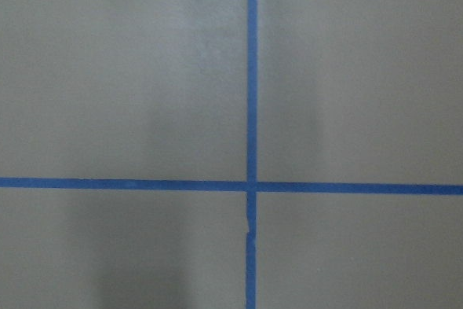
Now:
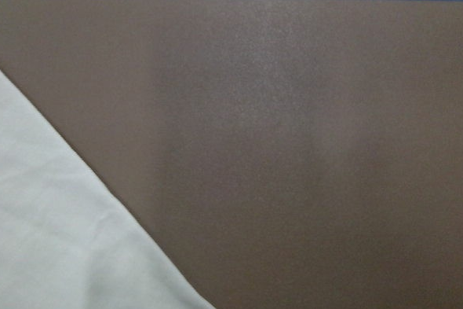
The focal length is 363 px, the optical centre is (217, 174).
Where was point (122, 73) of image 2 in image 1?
out of view
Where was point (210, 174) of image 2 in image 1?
[29, 287]
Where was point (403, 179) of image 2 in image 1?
[122, 287]
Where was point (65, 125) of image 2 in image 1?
out of view
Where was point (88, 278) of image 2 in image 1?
out of view
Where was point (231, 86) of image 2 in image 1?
[39, 239]
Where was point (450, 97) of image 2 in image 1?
[147, 244]
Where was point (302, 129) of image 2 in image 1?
[74, 262]
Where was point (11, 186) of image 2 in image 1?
out of view
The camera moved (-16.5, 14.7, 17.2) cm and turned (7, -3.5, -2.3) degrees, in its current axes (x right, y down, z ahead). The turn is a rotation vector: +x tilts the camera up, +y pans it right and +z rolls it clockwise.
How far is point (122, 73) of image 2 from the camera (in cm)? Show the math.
Same point in image 1: out of view, so can't triangulate
Depth ≈ 19.3 cm
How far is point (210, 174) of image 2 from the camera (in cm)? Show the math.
Same point in image 1: (29, 287)
Lens distortion: small
Corrected for the turn = (29, 287) rotated by (-7, 3.5, 2.3) degrees = (43, 326)
Shift in x = 43 - 210 = -167 px
Pixels from centre = 43 - 217 = -174 px
Depth = (focal length · move right - pixels from centre · move ahead) / shift = (363 · (-16.5) - (-174) · 17.2) / (-167) = (-5989.5 - (-2992.8)) / (-167) = -2996.7 / (-167) = 17.9 cm
